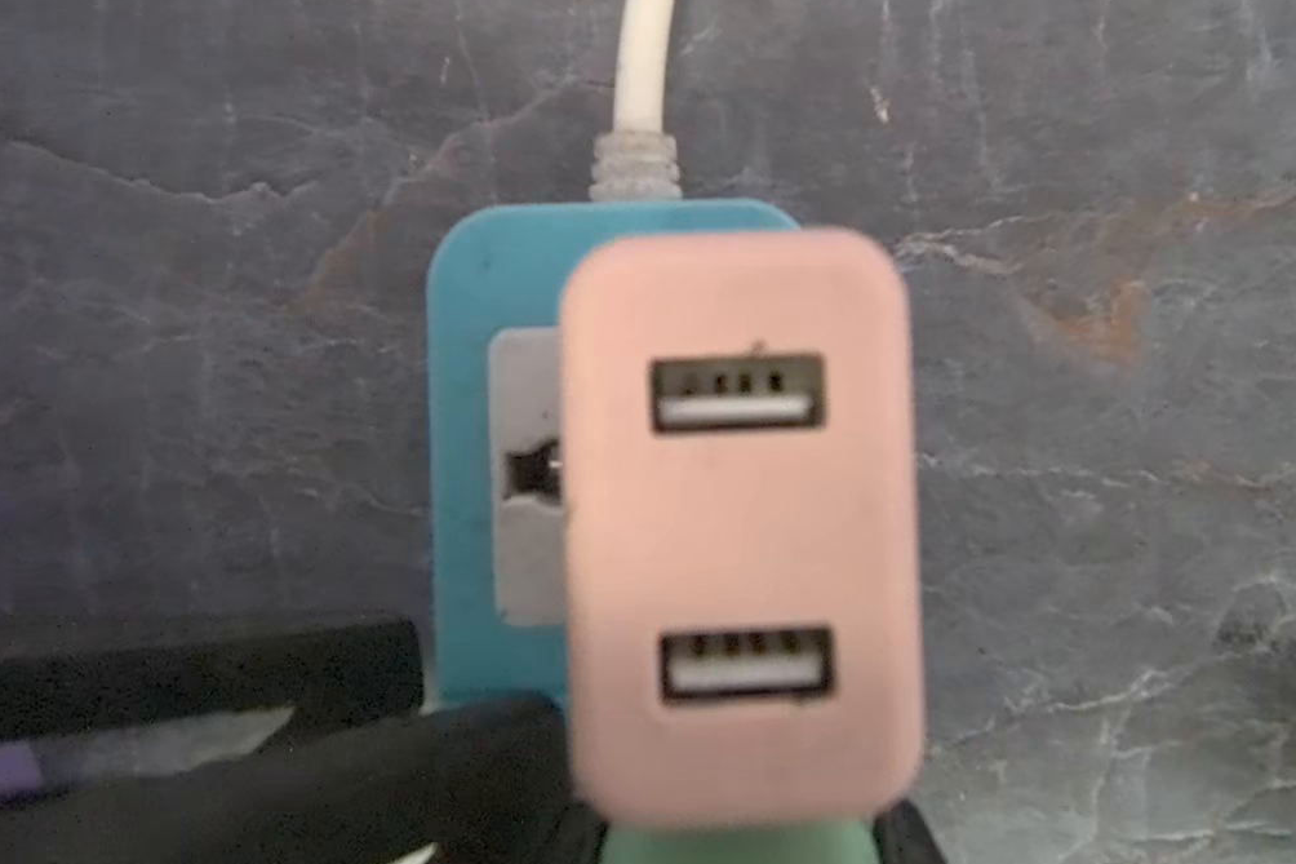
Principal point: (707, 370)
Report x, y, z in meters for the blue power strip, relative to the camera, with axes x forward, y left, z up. (0.106, 0.027, 0.011)
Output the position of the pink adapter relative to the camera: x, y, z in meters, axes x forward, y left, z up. (0.062, -0.001, -0.002)
